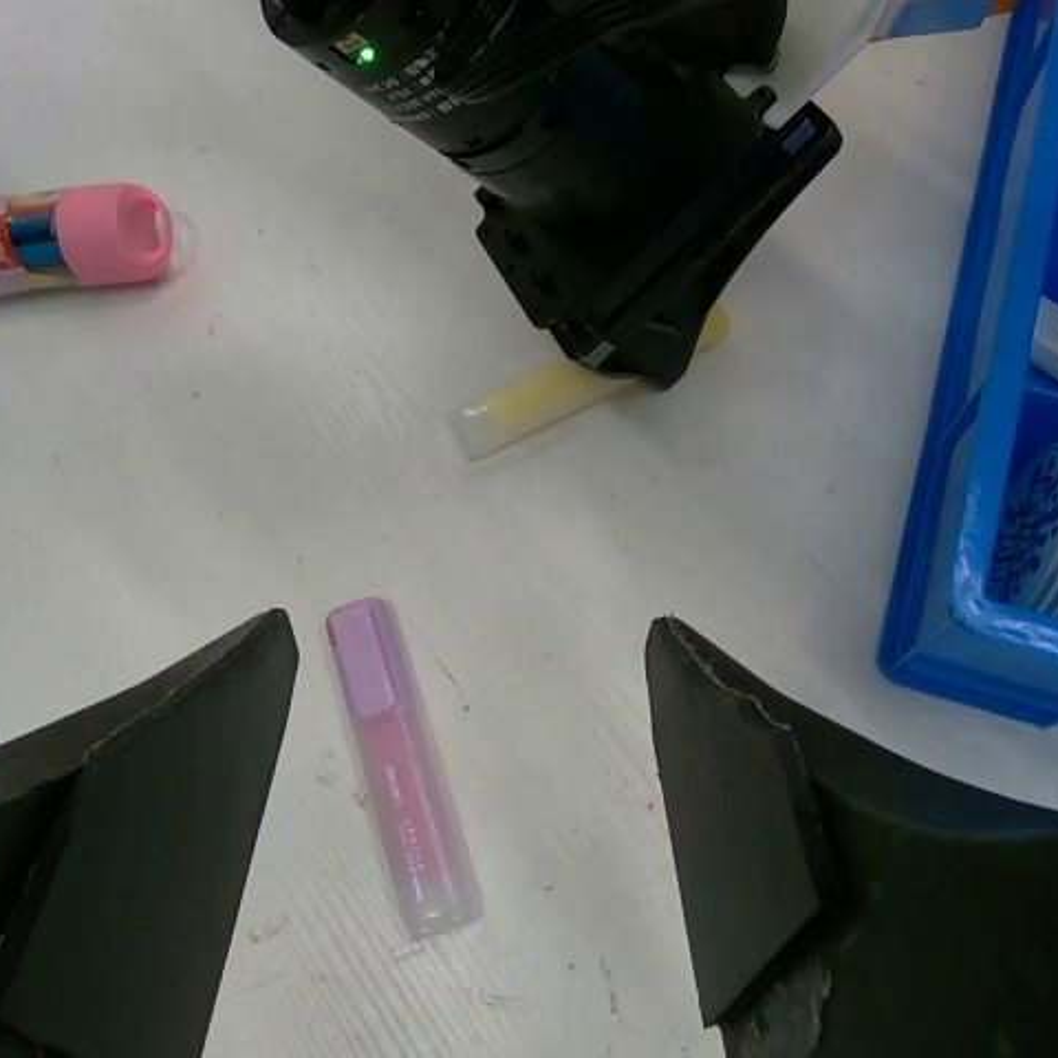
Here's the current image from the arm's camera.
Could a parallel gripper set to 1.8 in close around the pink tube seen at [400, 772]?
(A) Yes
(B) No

A

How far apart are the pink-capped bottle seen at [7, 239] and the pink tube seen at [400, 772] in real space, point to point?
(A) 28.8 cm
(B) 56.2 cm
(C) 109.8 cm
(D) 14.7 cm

A

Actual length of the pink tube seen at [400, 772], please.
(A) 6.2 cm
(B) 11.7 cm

B

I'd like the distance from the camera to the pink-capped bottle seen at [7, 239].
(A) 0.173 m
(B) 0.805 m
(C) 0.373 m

C

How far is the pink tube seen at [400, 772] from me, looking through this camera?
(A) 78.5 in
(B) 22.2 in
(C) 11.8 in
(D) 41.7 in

C

